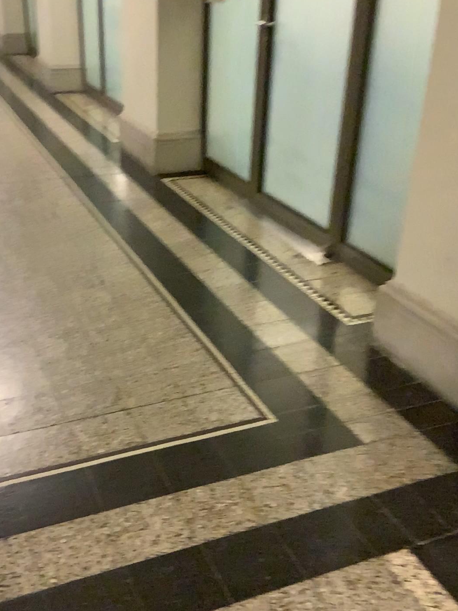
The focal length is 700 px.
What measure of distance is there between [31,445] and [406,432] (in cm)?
118

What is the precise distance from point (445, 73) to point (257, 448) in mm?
1305

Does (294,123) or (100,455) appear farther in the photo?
(294,123)

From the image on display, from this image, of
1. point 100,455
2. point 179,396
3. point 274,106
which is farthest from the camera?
point 274,106

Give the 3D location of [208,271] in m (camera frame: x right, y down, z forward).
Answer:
(-0.10, -0.16, 3.36)

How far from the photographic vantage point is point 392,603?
64.0 inches

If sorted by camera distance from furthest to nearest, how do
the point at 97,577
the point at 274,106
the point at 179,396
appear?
the point at 274,106
the point at 179,396
the point at 97,577

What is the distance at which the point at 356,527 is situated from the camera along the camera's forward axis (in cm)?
186

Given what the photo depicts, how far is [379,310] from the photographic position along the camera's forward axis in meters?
2.68

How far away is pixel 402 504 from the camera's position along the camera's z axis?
1945 mm

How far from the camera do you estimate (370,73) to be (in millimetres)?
3239

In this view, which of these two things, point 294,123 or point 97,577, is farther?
point 294,123

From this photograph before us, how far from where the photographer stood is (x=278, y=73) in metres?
4.04

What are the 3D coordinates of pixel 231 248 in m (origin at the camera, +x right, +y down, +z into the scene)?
(0.01, -0.30, 3.69)

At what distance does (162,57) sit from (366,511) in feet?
11.9

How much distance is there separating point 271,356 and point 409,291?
1.84 ft

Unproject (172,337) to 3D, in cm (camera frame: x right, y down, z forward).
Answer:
(-22, 13, 276)

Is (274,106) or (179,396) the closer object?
(179,396)

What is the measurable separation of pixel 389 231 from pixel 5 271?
5.90ft

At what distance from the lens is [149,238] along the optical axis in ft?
12.3

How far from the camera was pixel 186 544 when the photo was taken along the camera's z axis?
1.78 m

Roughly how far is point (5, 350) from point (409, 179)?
1.61 m

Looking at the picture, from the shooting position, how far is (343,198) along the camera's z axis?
3.50 metres
